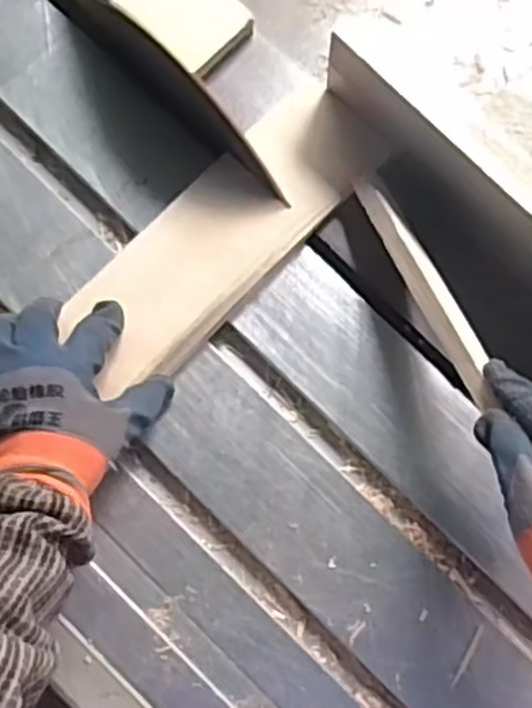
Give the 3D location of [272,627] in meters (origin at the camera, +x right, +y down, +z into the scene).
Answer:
(0.005, 0.194, 0.535)

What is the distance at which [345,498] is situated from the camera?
55.8cm

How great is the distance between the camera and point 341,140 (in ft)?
2.03

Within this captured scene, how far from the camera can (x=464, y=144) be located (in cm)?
55.7

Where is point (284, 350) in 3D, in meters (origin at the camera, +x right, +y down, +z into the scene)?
(0.015, 0.000, 0.589)

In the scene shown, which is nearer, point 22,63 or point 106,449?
point 106,449

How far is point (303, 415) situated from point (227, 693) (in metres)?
0.20

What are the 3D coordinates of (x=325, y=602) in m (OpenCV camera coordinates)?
(0.042, 0.178, 0.538)

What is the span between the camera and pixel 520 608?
537mm

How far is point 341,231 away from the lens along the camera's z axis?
62.3 cm

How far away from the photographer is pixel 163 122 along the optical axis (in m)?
0.64

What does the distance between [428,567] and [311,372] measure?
0.544ft

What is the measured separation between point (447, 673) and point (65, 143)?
488 mm

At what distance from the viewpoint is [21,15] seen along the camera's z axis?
0.67 metres

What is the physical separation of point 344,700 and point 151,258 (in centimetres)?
34.5

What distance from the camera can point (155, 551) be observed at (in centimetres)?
54.8

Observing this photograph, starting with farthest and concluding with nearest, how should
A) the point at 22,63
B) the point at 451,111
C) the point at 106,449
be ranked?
the point at 22,63 → the point at 451,111 → the point at 106,449

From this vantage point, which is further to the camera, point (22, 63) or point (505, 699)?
point (22, 63)

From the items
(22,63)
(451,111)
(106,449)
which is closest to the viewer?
(106,449)

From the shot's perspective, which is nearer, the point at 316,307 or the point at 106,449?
the point at 106,449

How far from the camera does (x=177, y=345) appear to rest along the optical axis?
580mm

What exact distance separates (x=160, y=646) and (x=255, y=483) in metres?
0.13
